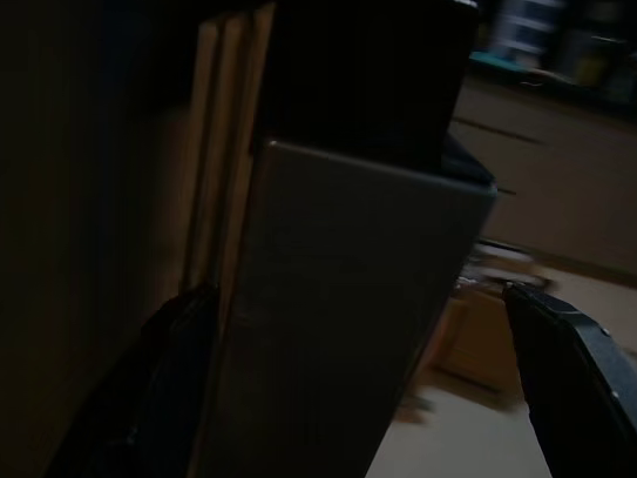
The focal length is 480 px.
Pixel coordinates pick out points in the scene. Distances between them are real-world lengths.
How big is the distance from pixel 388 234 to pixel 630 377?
0.145 feet

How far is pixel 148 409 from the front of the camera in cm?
7.1

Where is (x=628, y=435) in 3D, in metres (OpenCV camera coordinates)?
(0.043, 0.027, 0.064)

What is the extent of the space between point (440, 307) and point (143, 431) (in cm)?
5.8

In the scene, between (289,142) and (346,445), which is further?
(346,445)

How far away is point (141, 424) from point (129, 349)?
1.5cm

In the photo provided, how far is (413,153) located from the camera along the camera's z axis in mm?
84

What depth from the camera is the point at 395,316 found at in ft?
0.313

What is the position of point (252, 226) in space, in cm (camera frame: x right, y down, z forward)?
(-1.2, -0.2, 8.6)

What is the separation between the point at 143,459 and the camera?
69 millimetres

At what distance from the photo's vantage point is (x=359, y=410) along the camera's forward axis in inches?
4.19

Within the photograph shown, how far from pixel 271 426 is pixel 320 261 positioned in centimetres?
4.5

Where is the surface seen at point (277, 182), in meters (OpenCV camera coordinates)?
(-0.007, -0.009, 0.082)

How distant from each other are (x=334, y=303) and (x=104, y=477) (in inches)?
1.88

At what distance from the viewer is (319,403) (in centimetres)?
10.6

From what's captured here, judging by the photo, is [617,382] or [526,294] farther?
[526,294]

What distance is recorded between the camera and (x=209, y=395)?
0.105 meters

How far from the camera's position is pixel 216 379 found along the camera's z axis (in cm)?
10.3

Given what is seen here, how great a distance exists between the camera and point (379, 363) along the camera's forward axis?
10.1 centimetres

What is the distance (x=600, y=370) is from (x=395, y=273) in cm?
3.7
